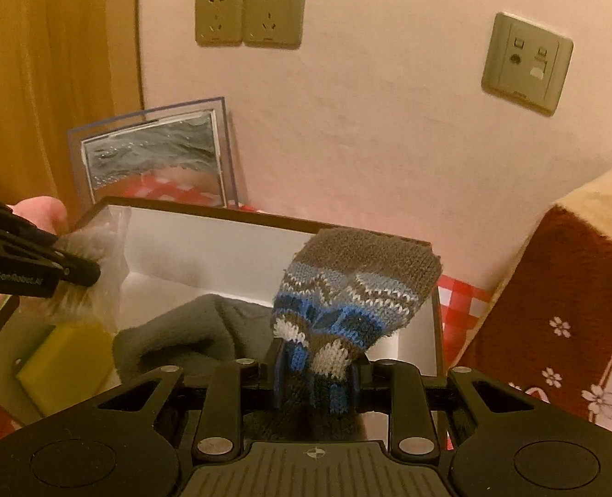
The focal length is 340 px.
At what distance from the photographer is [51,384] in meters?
0.209

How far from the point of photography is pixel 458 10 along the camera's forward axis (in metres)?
0.263

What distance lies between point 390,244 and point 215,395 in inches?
3.64

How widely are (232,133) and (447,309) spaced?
1.255 ft

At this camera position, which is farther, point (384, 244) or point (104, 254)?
point (104, 254)

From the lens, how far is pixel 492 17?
0.815ft

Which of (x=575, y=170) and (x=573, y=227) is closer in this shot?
(x=573, y=227)

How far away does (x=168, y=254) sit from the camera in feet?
1.192

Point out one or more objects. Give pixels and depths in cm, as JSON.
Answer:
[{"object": "cushion", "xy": [592, 315], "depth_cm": 15.0}, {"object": "knit sock", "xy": [348, 296], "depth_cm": 12.4}, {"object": "yellow sponge", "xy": [64, 360], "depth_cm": 22.7}]

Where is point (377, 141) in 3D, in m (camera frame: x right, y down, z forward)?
(0.085, -0.129, 0.392)

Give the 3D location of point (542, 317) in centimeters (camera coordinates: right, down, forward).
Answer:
(15.6, 4.4, 18.4)

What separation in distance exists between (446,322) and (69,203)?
57.6cm

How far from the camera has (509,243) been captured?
0.374m

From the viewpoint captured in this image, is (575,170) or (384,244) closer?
(384,244)

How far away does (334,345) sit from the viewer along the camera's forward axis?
0.113 metres

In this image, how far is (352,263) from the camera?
0.135 meters

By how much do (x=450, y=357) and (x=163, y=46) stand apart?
23.33 inches

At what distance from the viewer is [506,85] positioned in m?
0.279
